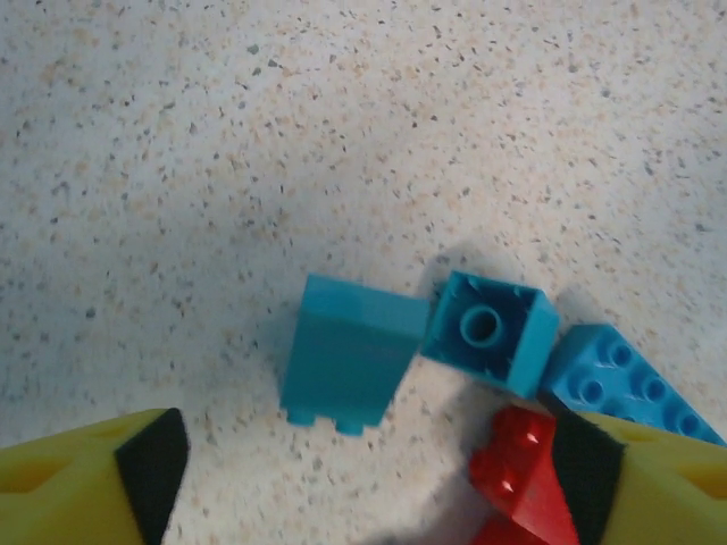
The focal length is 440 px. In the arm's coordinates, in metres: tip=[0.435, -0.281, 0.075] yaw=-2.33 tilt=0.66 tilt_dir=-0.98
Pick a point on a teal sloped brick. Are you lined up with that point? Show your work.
Teal sloped brick: at (347, 352)
Spot straight below the gripper: (349, 411)
Error right in the image ≈ -0.002 m
Error up in the image ≈ 0.017 m
Image right, in the arm's axes = (cos(yaw), sin(yaw)) = (cos(-2.33), sin(-2.33)) = (-0.688, -0.725)
Image up, in the arm's axes = (-sin(yaw), cos(yaw)) = (0.725, -0.688)
Move = error right × image right + error up × image up = -0.002 × (-0.688, -0.725) + 0.017 × (0.725, -0.688) = (0.014, -0.010) m
Target = tip + move = (0.435, -0.281) + (0.014, -0.010) = (0.449, -0.291) m
Length of the move = √(0.014² + (-0.010)²) = 0.017 m
Lined up (within 0.02 m)? 0.017 < 0.02, so yes
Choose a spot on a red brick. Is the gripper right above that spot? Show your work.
Red brick: at (521, 459)
Spot straight below the gripper: (349, 411)
Error right in the image ≈ 0.051 m
Error up in the image ≈ -0.014 m
Image right, in the arm's axes = (cos(yaw), sin(yaw)) = (cos(-2.33), sin(-2.33)) = (-0.688, -0.725)
Image up, in the arm's axes = (-sin(yaw), cos(yaw)) = (0.725, -0.688)
Move = error right × image right + error up × image up = 0.051 × (-0.688, -0.725) + (-0.014) × (0.725, -0.688) = (-0.045, -0.027) m
Target = tip + move = (0.435, -0.281) + (-0.045, -0.027) = (0.390, -0.308) m
Length of the move = √((-0.045)² + (-0.027)²) = 0.052 m
Lined up (within 0.02 m)? 0.052 ≥ 0.02, so no
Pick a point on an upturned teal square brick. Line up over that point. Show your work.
Upturned teal square brick: at (492, 333)
Spot straight below the gripper: (349, 411)
Error right in the image ≈ 0.046 m
Error up in the image ≈ 0.023 m
Image right, in the arm's axes = (cos(yaw), sin(yaw)) = (cos(-2.33), sin(-2.33)) = (-0.688, -0.725)
Image up, in the arm's axes = (-sin(yaw), cos(yaw)) = (0.725, -0.688)
Move = error right × image right + error up × image up = 0.046 × (-0.688, -0.725) + 0.023 × (0.725, -0.688) = (-0.015, -0.049) m
Target = tip + move = (0.435, -0.281) + (-0.015, -0.049) = (0.420, -0.330) m
Length of the move = √((-0.015)² + (-0.049)²) = 0.051 m
Already lined up (within 0.02 m)? 0.051 ≥ 0.02, so no
